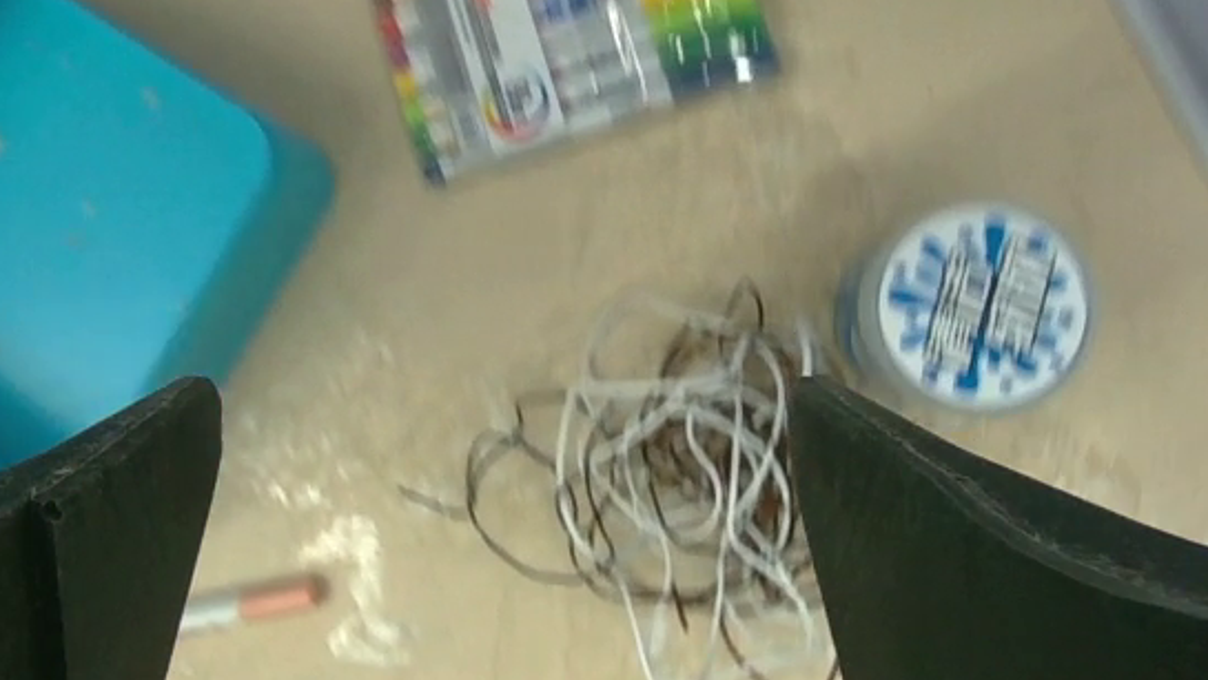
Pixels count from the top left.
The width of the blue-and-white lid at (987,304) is 59 millimetres.
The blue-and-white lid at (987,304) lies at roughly 283 millimetres from the camera.
